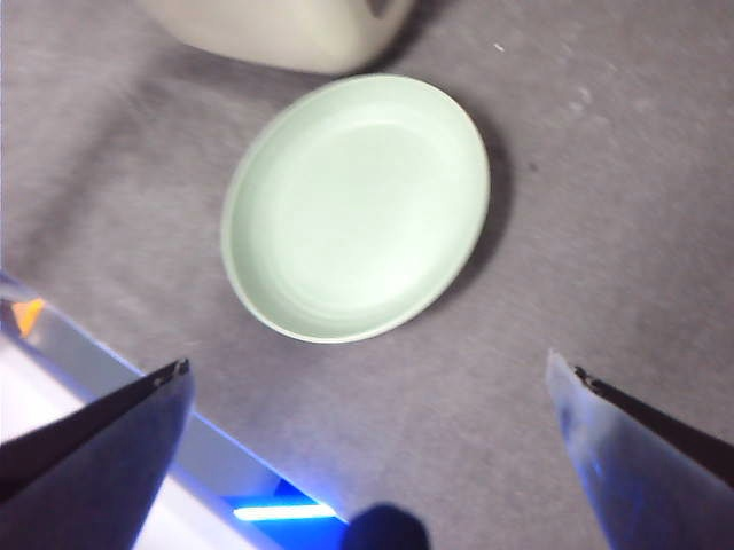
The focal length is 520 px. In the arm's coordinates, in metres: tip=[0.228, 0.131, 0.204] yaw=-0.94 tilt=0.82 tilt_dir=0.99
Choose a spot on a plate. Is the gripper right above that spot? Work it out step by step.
Plate: pixel (356, 206)
Going straight down, the gripper lands at: (489, 435)
Error right in the picture ≈ -0.084 m
Error up in the picture ≈ 0.162 m
Picture right, in the arm's axes = (cos(yaw), sin(yaw)) = (cos(-0.94), sin(-0.94)) = (0.590, -0.808)
Picture up, in the arm's axes = (-sin(yaw), cos(yaw)) = (0.808, 0.590)
Move = error right × picture right + error up × picture up = -0.084 × (0.590, -0.808) + 0.162 × (0.808, 0.590) = (0.081, 0.163) m
New position = tip + move = (0.228, 0.131) + (0.081, 0.163) = (0.309, 0.294) m
Distance to move = √(0.081² + 0.163²) = 0.182 m
Lined up (within 0.02 m)? 0.182 ≥ 0.02, so no
